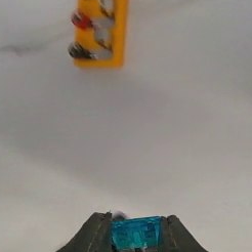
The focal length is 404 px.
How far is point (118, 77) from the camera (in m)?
0.309
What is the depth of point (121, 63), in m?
0.303
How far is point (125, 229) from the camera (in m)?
0.138
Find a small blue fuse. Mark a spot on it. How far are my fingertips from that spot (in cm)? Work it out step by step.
Where the fingertips would meet: pixel (126, 223), depth ≈ 14.9 cm
Small blue fuse: pixel (136, 232), depth ≈ 13.7 cm
Forward = object depth - fingertip depth = 13.7 - 14.9 = -1.2 cm
Right of the fingertips ≈ 0.4 cm
Down from the fingertips ≈ 0.2 cm
Total distance = sqrt(forward^2 + right^2 + down^2) = sqrt((-1.2)^2 + 0.4^2 + 0.2^2) = 1.3 cm
